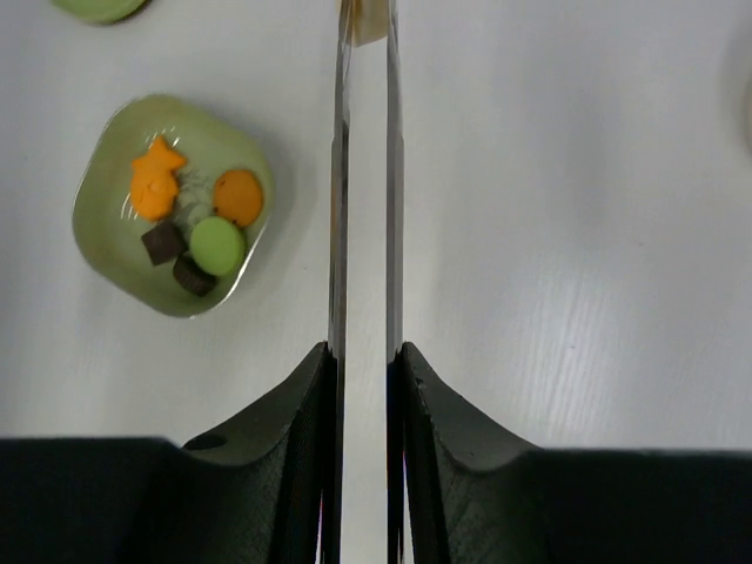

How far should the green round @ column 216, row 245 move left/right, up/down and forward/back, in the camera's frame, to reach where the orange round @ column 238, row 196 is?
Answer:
1.7 cm right / 3.6 cm up / 0.0 cm back
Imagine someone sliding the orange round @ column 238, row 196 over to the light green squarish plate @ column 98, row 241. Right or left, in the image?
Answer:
left
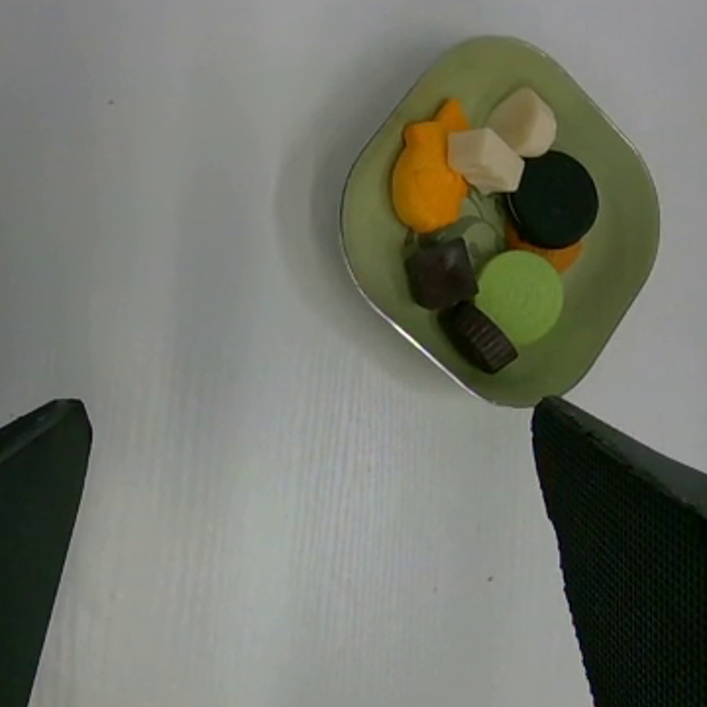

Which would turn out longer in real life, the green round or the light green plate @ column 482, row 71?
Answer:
the light green plate
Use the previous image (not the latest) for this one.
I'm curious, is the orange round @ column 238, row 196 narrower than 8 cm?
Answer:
yes
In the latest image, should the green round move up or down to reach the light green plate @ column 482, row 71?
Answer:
up
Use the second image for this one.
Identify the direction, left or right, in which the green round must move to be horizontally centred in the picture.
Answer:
left
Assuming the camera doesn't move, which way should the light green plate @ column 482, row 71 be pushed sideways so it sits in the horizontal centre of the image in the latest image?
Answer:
left
